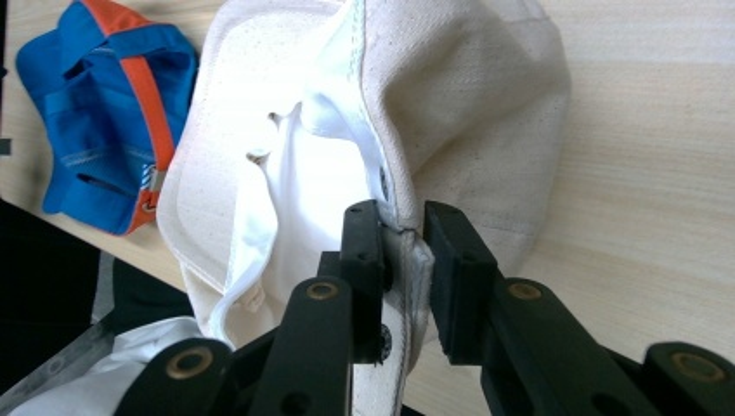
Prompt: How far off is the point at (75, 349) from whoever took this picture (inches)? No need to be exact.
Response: 17 in.

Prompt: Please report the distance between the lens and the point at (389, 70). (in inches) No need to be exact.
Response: 4 in.

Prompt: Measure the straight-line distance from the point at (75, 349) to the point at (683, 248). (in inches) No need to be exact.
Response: 22 in.

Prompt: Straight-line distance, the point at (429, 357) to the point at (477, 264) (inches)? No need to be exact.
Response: 6 in.

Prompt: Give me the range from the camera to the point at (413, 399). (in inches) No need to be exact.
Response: 8 in.

